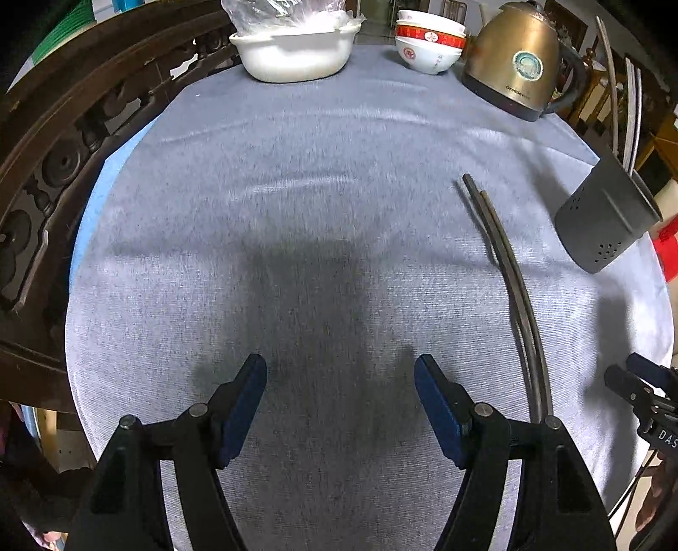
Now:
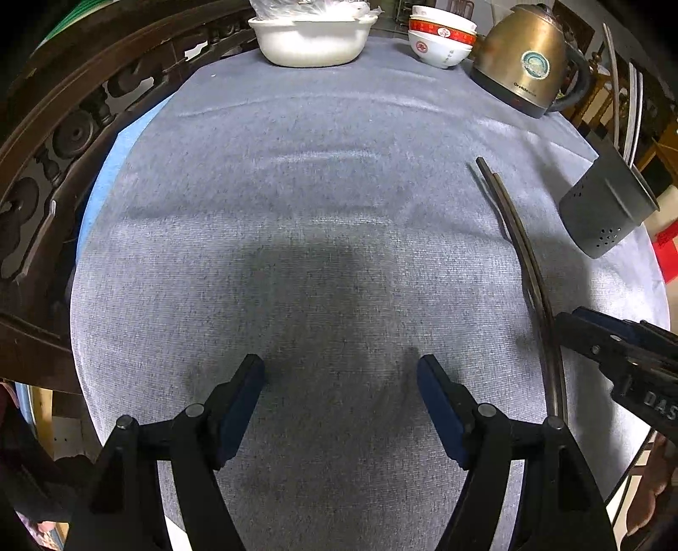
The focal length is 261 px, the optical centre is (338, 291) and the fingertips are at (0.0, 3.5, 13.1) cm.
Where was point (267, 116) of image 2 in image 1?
[245, 141]
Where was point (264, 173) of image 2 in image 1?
[239, 206]
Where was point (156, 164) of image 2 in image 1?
[139, 196]
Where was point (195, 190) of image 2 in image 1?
[173, 226]
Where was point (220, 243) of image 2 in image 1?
[195, 284]
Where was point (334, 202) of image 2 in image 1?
[306, 237]
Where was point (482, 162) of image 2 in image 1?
[468, 179]
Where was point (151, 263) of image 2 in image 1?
[134, 302]
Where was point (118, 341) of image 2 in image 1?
[110, 375]
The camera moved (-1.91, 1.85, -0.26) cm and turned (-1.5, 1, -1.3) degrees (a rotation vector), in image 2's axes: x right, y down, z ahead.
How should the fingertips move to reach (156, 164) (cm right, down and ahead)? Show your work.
Same point in image 1: (139, 196)
Lens distortion: too large to triangulate
Estimated depth ~ 17.1 cm
Right of the camera ~ -16.3 cm
Down from the camera ~ -11.4 cm
Offset = (right, down, depth) - fingertips = (-16.3, -11.4, 17.1) - (0.0, 3.5, 13.1) = (-16.3, -14.9, 4.0) cm
Between the fingers? no
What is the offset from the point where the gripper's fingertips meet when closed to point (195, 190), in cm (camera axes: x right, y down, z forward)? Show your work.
Same point in image 1: (173, 226)
Lens distortion: too large to triangulate
Estimated depth ~ 16.0 cm
Right of the camera ~ -10.4 cm
Down from the camera ~ -7.3 cm
Offset = (right, down, depth) - fingertips = (-10.4, -7.3, 16.0) - (0.0, 3.5, 13.1) = (-10.4, -10.8, 2.9) cm
Between the fingers? no
